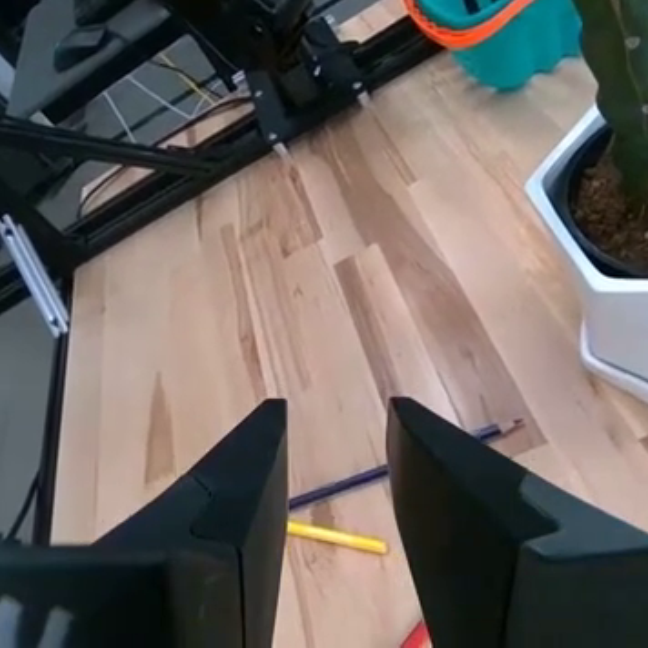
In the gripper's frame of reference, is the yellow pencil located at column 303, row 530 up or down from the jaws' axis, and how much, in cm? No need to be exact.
You'd move 22 cm down.
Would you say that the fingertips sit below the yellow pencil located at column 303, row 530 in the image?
No.
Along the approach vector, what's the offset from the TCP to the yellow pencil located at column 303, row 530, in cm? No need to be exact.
Still 23 cm.
